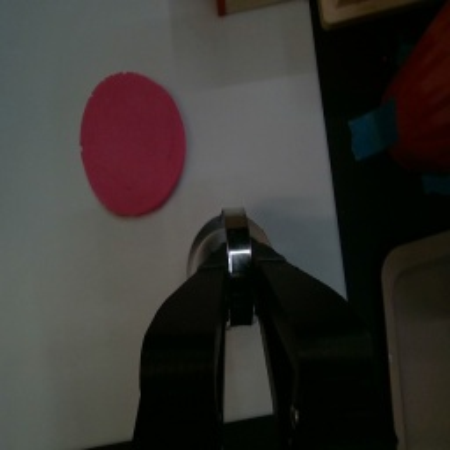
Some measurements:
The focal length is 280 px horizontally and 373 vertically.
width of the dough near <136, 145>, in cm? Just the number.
8.1
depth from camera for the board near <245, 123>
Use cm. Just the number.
21.3
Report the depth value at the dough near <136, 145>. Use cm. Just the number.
20.6
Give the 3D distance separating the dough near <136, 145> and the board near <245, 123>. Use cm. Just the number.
8.4
